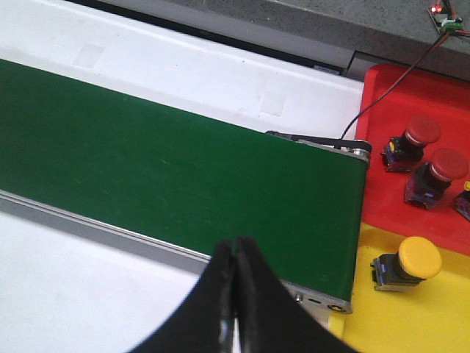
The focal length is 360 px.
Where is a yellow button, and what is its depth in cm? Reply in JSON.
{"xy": [418, 255], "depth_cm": 32.2}
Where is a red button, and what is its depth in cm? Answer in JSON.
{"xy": [423, 129], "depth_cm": 39.8}
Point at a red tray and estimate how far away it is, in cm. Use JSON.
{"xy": [439, 97], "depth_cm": 51.2}
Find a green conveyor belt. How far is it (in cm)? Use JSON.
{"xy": [181, 178], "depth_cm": 35.5}
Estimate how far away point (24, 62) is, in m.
0.52
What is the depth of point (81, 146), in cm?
36.6
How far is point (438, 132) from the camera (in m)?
0.40
